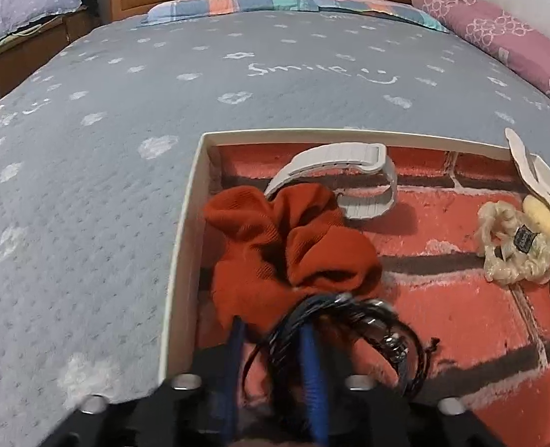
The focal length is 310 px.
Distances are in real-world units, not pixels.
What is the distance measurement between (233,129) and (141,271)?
0.560 feet

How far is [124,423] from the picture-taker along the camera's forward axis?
0.06 meters

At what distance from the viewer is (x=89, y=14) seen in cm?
111.8

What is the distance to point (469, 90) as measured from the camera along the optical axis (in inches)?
17.23

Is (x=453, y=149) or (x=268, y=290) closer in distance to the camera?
(x=268, y=290)

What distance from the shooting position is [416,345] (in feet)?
0.40

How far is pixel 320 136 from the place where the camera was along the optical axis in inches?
8.62

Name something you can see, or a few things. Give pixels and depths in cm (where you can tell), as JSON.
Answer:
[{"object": "white strap", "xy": [336, 171]}, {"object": "orange scrunchie", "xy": [286, 251], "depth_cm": 14.4}, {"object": "white hat", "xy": [546, 211]}, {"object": "cream scrunchie", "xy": [511, 251], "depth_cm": 15.7}, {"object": "cream-walled tray", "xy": [182, 251], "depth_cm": 14.0}, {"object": "black cord bracelet", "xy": [371, 330]}]

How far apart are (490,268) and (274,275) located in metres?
0.14

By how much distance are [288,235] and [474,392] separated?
0.422 feet

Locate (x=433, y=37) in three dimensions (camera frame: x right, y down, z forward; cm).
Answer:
(56.8, -68.8, 85.5)

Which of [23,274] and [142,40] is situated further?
[142,40]

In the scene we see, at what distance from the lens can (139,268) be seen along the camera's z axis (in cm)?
17.3

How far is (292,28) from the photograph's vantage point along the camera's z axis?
28.05 inches

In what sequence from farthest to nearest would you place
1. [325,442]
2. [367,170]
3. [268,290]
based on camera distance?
[367,170] > [268,290] > [325,442]

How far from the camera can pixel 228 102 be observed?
1.095 feet

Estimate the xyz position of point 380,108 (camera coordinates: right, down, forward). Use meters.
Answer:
(0.123, -0.136, 0.330)

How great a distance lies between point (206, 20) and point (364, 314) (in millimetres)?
1083
